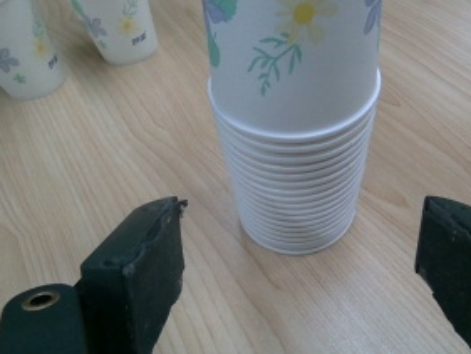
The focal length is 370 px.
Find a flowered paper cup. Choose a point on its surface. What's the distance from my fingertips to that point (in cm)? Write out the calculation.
Where the fingertips would meet: pixel (299, 228), depth ≈ 11.2 cm
Flowered paper cup: pixel (292, 47), depth ≈ 10.9 cm
Forward = object depth - fingertip depth = 10.9 - 11.2 = -0.3 cm
Right of the fingertips ≈ -0.2 cm
Down from the fingertips ≈ -5.5 cm
Distance = √(forward² + right² + down²) = √((-0.3)² + (-0.2)² + (-5.5)²) = 5.5 cm
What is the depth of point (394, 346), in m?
0.18
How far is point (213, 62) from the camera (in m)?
0.13
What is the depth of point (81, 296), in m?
0.07
